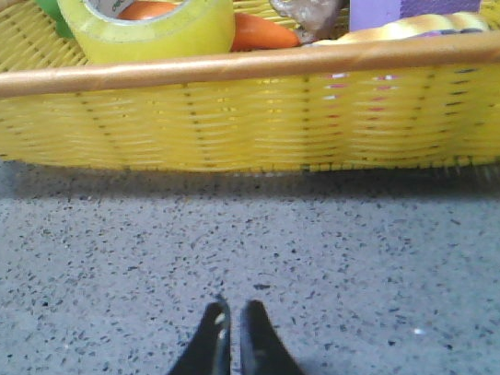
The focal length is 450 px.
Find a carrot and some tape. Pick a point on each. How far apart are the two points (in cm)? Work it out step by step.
Carrot: pixel (257, 32), depth: about 32.5 cm
Tape: pixel (200, 27), depth: about 27.6 cm
Offset in the image plane: about 4.1 cm
Depth offset = 32.5 - 27.6 = 4.9 cm
Straight-line distance = sqrt(offset in the image plane^2 + depth offset^2) = sqrt(4.1^2 + 4.9^2) = 6.4 cm
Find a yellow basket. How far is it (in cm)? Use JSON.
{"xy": [17, 92], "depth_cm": 17.8}
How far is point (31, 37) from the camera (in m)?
0.33
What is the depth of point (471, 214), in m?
0.19
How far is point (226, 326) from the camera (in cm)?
9.8
